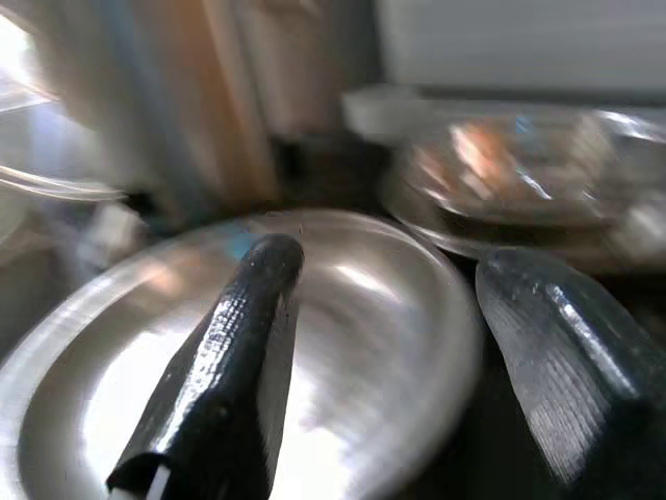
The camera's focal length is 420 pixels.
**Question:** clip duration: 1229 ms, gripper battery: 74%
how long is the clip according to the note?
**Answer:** 1229 ms

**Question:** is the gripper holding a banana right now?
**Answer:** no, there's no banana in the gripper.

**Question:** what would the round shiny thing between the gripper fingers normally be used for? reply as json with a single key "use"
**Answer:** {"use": "holding or serving food"}

**Question:** i need the depth for the dish at (342, 313)
I need it in inches. Reply in plain English.
**Answer:** The depth is 8.4 inches.

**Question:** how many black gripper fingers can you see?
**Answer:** two of them

**Question:** quick q: the point at (542, 331) under 5 inches from the cam?
**Answer:** Yes

